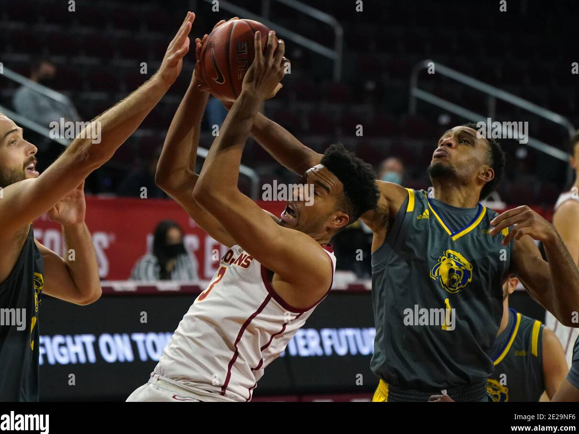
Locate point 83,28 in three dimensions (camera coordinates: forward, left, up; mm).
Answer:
(12412, 3067, 2817)

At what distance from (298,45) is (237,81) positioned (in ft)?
34.1

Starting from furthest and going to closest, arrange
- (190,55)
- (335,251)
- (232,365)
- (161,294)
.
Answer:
(190,55)
(335,251)
(161,294)
(232,365)

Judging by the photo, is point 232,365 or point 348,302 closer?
point 232,365

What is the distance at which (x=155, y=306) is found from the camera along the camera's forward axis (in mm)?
6097

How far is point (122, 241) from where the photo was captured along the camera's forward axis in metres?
8.20

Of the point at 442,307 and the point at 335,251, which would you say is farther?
the point at 335,251

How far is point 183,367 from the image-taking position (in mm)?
3239

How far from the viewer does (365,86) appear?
43.8 ft

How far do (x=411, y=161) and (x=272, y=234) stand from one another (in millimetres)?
9090

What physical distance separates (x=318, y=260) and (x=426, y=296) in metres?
0.76

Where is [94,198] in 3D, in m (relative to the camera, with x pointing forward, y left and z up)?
(7.96, 1.86, 0.18)

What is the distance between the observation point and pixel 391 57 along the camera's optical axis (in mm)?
14092

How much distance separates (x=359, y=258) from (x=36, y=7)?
6.83 meters

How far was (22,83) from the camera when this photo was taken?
9.81m

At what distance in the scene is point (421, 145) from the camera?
12353mm

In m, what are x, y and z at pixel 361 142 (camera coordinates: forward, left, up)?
(11.68, -1.01, 1.04)

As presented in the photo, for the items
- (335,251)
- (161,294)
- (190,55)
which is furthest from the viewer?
(190,55)

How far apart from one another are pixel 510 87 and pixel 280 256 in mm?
11978

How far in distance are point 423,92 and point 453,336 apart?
10305mm

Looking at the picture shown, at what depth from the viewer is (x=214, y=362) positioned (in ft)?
10.6

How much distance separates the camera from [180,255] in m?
7.96
